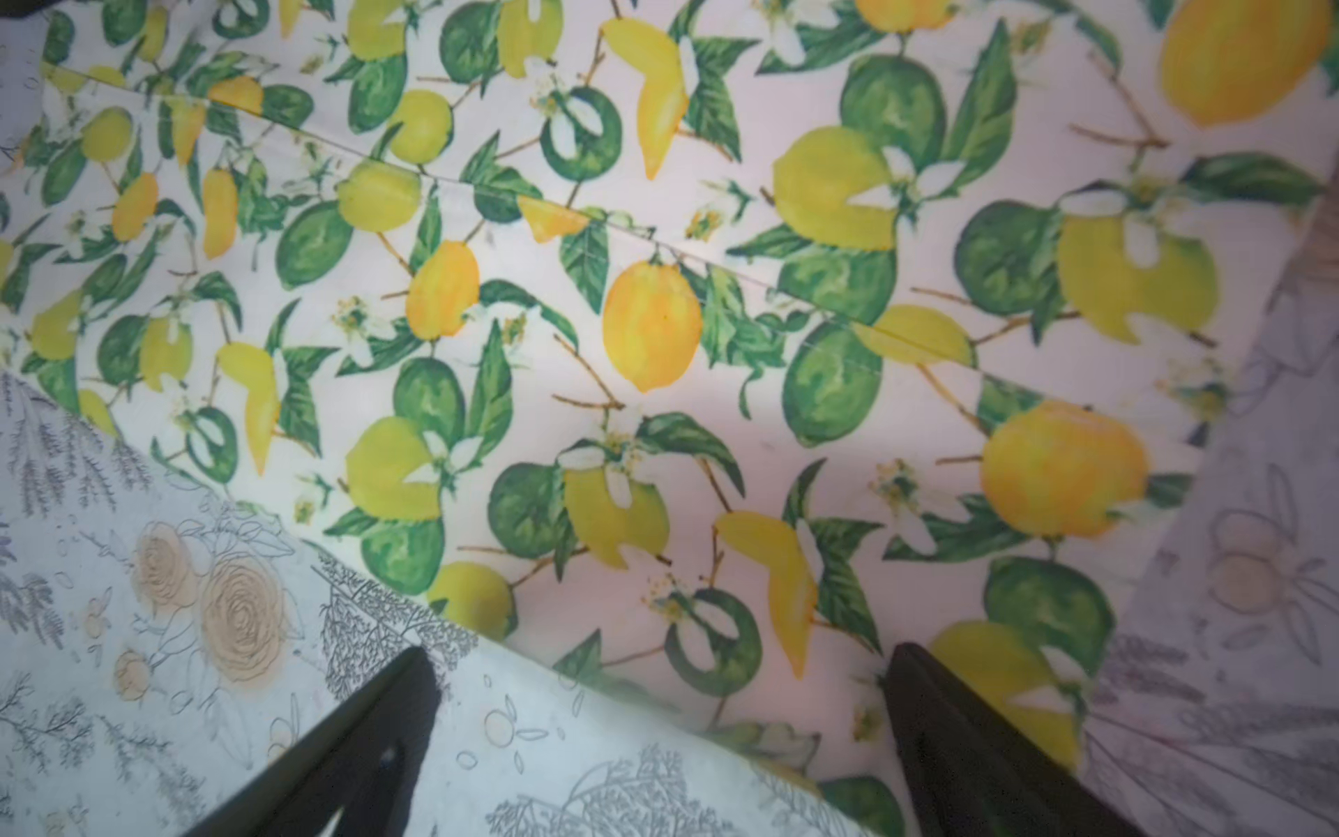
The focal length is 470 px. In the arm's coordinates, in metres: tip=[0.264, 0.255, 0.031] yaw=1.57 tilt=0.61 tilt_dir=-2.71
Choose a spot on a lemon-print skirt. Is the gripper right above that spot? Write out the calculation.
Lemon-print skirt: pixel (718, 333)
Spot straight below the gripper: (677, 639)
Offset right in the picture ≈ 0.011 m
Offset up in the picture ≈ 0.067 m
Picture right, in the arm's axes = (cos(yaw), sin(yaw)) = (cos(1.57), sin(1.57)) = (0.001, 1.000)
Picture up, in the arm's axes = (-sin(yaw), cos(yaw)) = (-1.000, 0.001)
Move = offset right · picture right + offset up · picture up = 0.011 · (0.001, 1.000) + 0.067 · (-1.000, 0.001) = (-0.067, 0.011) m
New position = tip + move = (0.264, 0.255) + (-0.067, 0.011) = (0.197, 0.266) m
Distance to move = √((-0.067)² + 0.011²) = 0.068 m
Lined up (within 0.02 m)? 0.068 ≥ 0.02, so no
